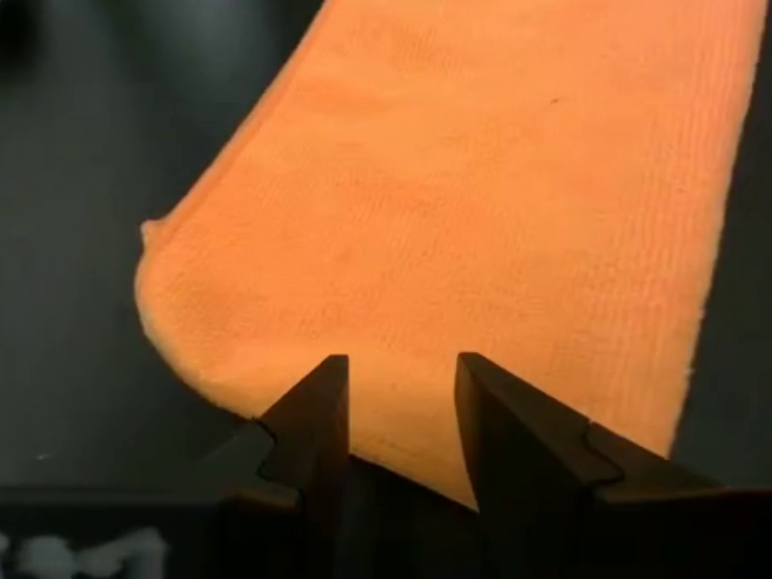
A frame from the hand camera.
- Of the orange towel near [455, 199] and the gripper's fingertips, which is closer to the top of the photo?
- The orange towel near [455, 199] is closer to the top edge than the gripper's fingertips.
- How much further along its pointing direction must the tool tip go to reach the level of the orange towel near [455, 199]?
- The orange towel near [455, 199]: 54 mm.
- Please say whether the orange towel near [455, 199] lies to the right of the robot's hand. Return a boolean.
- true
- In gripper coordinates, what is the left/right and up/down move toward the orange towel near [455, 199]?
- Move the gripper 19 mm to the right and 25 mm up.
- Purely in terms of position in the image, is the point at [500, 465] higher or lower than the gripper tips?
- In the image, the point at [500, 465] appears lower than the gripper tips.
